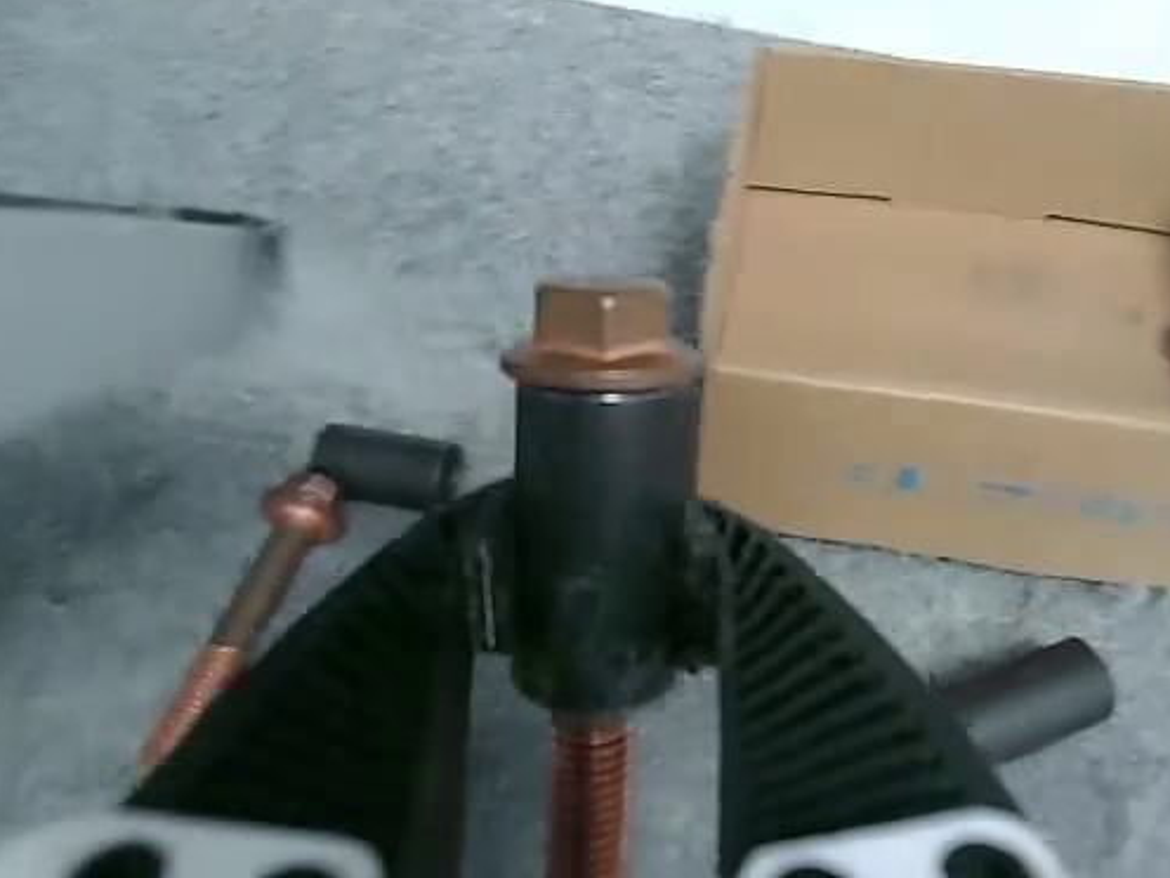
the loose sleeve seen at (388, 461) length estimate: 4cm.
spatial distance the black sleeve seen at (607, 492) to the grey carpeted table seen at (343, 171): 31cm.
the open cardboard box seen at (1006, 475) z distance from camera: 22cm.
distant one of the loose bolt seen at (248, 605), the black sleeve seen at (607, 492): The loose bolt.
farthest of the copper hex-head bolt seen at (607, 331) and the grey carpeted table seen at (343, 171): The grey carpeted table.
